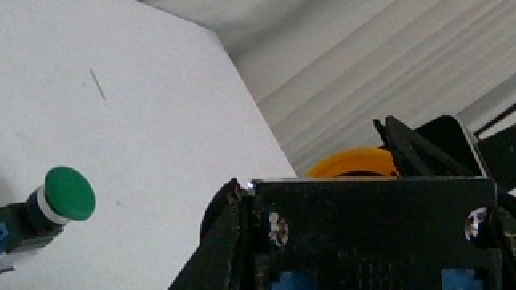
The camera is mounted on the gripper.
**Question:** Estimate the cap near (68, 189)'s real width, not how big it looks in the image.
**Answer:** 1.4 in

